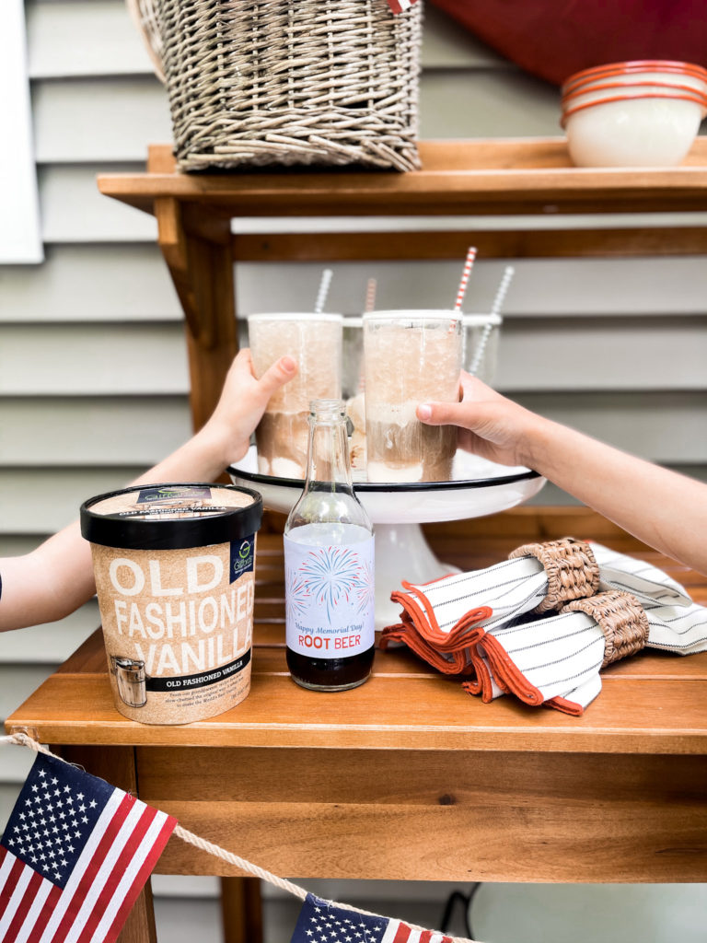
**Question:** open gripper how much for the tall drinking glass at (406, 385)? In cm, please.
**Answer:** 7.8 cm

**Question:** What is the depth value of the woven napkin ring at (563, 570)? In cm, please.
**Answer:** 79.3 cm

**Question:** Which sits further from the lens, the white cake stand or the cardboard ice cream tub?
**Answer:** the white cake stand

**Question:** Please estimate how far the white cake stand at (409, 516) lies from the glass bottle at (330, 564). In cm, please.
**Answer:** 11.6 cm

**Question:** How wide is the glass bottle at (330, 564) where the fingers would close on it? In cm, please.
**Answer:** 7.0 cm

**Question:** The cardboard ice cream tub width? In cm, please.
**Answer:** 11.4 cm

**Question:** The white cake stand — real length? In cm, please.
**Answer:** 26.8 cm

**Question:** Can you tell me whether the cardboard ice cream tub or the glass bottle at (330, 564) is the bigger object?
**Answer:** the glass bottle

